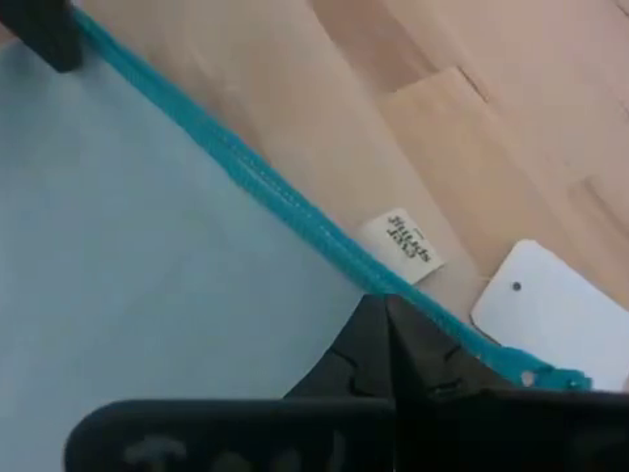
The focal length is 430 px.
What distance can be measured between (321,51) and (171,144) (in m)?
0.066

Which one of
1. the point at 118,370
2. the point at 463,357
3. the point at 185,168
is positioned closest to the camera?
the point at 463,357

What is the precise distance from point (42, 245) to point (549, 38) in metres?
0.200

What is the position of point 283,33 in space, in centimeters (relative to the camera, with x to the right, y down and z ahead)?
(-1.2, -7.8, 16.5)

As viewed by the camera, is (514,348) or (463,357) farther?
(514,348)

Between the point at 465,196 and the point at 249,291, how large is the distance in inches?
3.10

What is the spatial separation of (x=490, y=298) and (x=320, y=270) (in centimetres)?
5.5

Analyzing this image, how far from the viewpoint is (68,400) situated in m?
0.123

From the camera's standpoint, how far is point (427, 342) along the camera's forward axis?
0.248ft

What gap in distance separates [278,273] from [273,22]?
0.100 metres

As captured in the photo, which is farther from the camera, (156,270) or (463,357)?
(156,270)

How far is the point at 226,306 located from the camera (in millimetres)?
131

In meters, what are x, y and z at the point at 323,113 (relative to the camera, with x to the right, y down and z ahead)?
(0.003, -0.044, 0.153)

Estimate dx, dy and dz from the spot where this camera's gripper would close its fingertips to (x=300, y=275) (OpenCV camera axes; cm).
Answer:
(-2.0, -0.6, 2.5)

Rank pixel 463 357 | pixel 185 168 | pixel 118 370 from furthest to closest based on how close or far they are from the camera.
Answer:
1. pixel 185 168
2. pixel 118 370
3. pixel 463 357

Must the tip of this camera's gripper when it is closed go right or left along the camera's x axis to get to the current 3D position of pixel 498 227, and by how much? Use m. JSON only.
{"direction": "right", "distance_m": 0.046}

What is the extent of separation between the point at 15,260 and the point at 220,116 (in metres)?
0.080

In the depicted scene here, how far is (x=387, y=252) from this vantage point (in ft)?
0.447

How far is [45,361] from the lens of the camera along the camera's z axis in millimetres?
126

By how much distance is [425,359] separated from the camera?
0.069 m

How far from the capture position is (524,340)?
12.7cm

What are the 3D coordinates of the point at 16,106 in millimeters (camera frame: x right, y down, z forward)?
(-105, -46, 154)

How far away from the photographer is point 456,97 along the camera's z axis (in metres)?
0.155

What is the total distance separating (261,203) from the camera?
14.1cm

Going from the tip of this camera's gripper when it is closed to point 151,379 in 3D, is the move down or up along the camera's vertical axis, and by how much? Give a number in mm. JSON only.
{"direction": "down", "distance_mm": 23}

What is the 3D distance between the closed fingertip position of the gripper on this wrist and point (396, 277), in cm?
2.5
